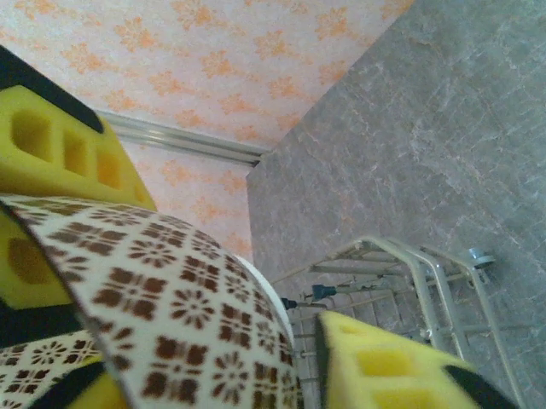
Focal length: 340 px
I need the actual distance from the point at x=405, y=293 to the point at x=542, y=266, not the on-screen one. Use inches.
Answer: My estimate is 5.0 in.
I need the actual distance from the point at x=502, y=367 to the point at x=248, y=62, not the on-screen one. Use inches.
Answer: My estimate is 19.7 in.
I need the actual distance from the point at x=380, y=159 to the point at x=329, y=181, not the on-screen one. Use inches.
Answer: My estimate is 3.8 in.
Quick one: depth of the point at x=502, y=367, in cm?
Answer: Looks like 27.4 cm.
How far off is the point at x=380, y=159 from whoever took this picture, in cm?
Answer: Roughly 41.5 cm.
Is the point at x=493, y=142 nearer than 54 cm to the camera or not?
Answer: yes
